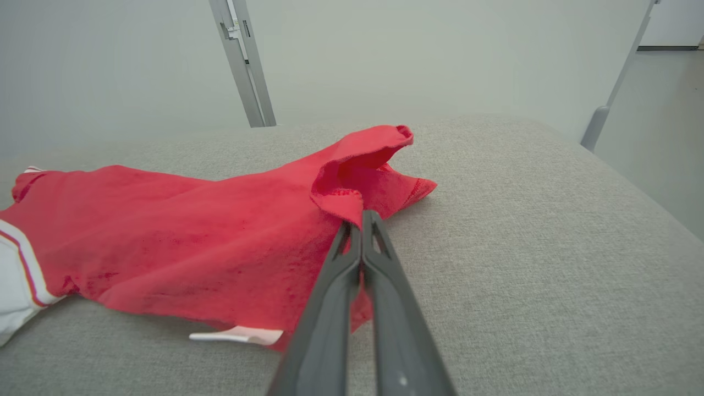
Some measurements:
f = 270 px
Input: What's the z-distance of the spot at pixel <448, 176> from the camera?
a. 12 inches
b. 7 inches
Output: a
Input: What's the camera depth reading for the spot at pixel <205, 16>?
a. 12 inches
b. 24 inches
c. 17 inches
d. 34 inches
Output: b
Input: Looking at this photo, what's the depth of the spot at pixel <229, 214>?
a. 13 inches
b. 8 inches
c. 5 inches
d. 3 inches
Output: b
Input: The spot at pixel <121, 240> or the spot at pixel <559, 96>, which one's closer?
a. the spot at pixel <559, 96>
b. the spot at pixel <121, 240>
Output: b
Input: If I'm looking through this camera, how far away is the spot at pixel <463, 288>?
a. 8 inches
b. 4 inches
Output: a
